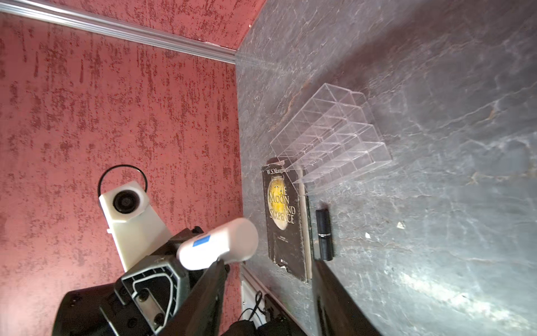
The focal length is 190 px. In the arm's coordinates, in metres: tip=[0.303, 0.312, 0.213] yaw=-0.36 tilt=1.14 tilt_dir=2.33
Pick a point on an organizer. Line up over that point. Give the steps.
Organizer: pixel (328, 136)
Where the gripper would land: (448, 215)
Offset right in the picture ≈ -0.152 m
Offset up in the picture ≈ 0.082 m
Picture right, in the arm's axes = (cos(yaw), sin(yaw)) = (cos(-0.36), sin(-0.36)) = (0.936, -0.352)
Picture up, in the arm's axes = (-sin(yaw), cos(yaw)) = (0.352, 0.936)
Move = offset right × picture right + offset up × picture up = -0.152 × (0.936, -0.352) + 0.082 × (0.352, 0.936) = (-0.113, 0.130) m
Goal = tip + move = (0.303, 0.312) + (-0.113, 0.130) = (0.190, 0.442) m
Length of the move = √((-0.113)² + 0.130²) = 0.172 m
Lined up before moving (within 0.02 m)? 0.172 ≥ 0.02, so no
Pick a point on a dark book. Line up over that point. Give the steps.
Dark book: pixel (283, 215)
Where the gripper would land: (448, 215)
Offset right in the picture ≈ -0.256 m
Offset up in the picture ≈ -0.070 m
Picture right, in the arm's axes = (cos(yaw), sin(yaw)) = (cos(-0.36), sin(-0.36)) = (0.936, -0.352)
Picture up, in the arm's axes = (-sin(yaw), cos(yaw)) = (0.352, 0.936)
Move = offset right × picture right + offset up × picture up = -0.256 × (0.936, -0.352) + (-0.070) × (0.352, 0.936) = (-0.264, 0.025) m
Goal = tip + move = (0.303, 0.312) + (-0.264, 0.025) = (0.039, 0.337) m
Length of the move = √((-0.264)² + 0.025²) = 0.265 m
Lined up before moving (within 0.02 m)? 0.265 ≥ 0.02, so no
